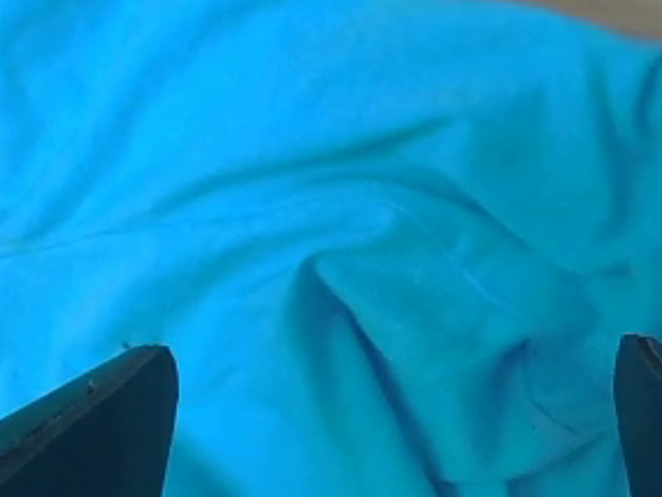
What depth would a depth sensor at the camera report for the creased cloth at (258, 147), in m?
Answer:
0.239 meters
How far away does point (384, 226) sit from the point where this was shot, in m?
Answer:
0.224 meters
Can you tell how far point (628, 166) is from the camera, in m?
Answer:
0.206 meters
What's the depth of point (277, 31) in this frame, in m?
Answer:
0.237 meters
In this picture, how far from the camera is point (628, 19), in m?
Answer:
0.214 meters
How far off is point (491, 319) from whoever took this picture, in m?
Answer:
0.216 meters
